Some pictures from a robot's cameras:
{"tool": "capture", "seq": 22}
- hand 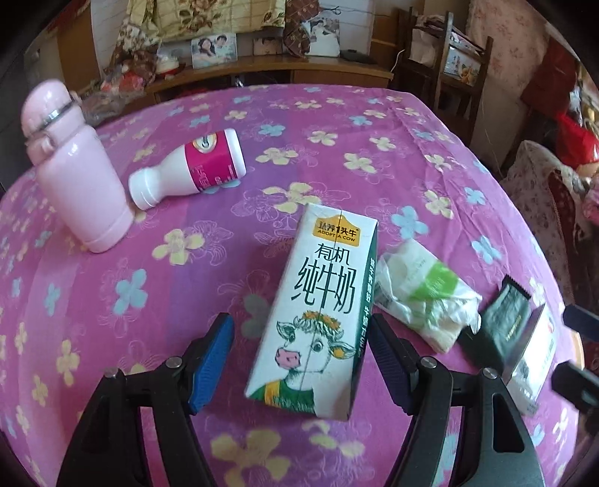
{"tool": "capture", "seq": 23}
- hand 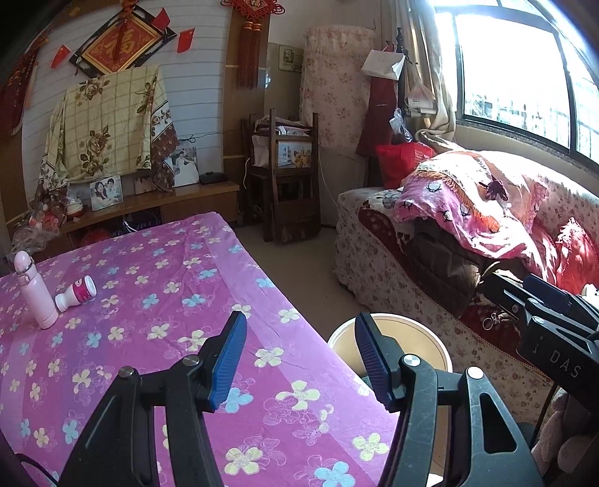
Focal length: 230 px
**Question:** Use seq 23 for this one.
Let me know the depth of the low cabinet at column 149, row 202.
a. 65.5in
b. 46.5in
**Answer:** b. 46.5in

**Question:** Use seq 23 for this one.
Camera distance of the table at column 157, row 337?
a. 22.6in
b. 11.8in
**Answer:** b. 11.8in

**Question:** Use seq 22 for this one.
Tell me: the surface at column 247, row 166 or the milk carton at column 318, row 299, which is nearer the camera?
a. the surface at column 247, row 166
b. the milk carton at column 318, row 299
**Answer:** b. the milk carton at column 318, row 299

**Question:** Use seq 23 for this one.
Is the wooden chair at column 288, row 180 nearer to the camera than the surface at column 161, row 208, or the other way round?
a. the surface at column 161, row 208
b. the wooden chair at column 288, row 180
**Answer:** a. the surface at column 161, row 208

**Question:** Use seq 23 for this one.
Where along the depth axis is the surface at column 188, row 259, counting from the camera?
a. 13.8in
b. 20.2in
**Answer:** b. 20.2in

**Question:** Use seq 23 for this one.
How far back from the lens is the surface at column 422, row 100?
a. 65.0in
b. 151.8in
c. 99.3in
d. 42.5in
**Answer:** d. 42.5in

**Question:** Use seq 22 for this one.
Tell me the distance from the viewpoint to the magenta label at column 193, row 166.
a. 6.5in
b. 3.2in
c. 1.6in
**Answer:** a. 6.5in

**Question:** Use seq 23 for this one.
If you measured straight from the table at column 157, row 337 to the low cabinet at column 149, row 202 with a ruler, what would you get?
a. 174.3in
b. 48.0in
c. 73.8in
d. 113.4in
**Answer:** b. 48.0in

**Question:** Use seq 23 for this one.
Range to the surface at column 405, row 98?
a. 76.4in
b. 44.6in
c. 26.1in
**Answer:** b. 44.6in

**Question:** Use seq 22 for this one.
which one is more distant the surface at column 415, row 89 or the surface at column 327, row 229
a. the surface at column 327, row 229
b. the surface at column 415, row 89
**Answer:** b. the surface at column 415, row 89

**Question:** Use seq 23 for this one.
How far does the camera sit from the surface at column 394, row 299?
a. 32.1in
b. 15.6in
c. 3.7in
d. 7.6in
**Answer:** a. 32.1in

